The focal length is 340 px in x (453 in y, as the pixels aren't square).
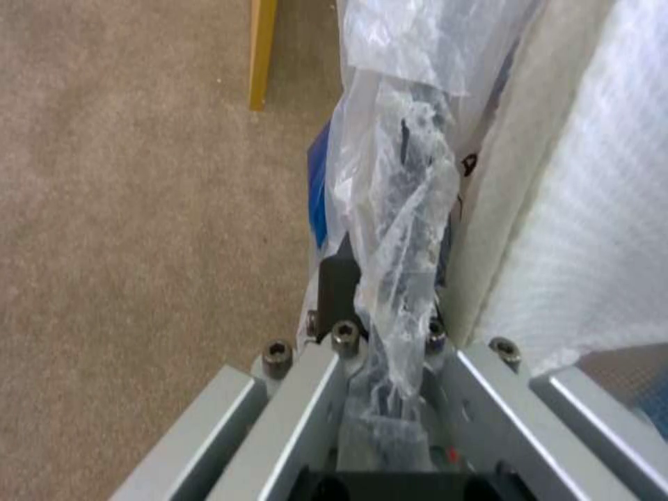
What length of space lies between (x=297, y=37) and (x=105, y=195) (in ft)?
1.605

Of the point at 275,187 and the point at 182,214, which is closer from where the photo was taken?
the point at 182,214

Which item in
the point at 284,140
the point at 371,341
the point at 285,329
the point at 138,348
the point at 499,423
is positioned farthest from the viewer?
the point at 284,140

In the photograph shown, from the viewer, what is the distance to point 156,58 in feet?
2.033

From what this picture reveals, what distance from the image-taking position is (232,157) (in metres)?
0.578

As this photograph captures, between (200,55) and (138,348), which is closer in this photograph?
(138,348)

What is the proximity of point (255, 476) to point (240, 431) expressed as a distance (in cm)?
1.8

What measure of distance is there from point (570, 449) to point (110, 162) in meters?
0.599

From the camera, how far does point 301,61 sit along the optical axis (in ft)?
2.432

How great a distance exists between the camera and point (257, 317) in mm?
478

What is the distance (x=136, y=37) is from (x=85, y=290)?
0.399 metres

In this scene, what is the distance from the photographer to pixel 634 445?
0.216ft

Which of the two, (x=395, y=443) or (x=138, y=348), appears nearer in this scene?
(x=395, y=443)

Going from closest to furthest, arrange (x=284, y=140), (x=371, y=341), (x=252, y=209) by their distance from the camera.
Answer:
(x=371, y=341), (x=252, y=209), (x=284, y=140)

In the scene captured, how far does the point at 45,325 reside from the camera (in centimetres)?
39.6

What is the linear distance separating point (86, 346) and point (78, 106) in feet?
1.014

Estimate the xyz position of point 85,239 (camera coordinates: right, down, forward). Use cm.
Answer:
(-33.2, -1.4, 45.0)

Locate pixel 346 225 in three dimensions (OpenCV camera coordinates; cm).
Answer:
(0.5, -0.8, 12.1)

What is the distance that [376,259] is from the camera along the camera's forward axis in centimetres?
9.9

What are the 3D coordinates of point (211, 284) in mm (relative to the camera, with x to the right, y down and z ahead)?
(-172, 32, 477)

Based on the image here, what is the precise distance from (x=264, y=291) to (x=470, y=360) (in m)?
0.432

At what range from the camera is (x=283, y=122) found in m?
0.649

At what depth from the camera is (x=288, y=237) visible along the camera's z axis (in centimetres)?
54.7
